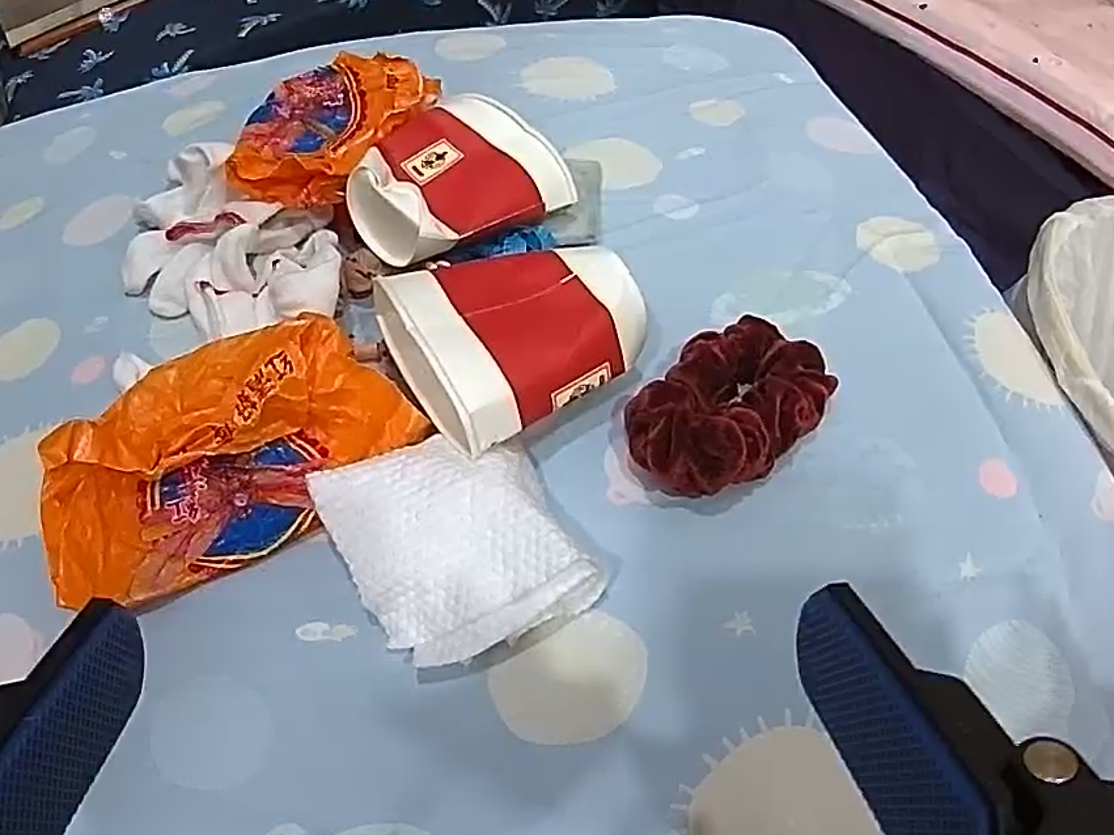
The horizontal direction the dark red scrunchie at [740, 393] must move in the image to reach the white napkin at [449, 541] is left.
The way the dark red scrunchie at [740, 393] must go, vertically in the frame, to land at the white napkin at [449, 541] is down.
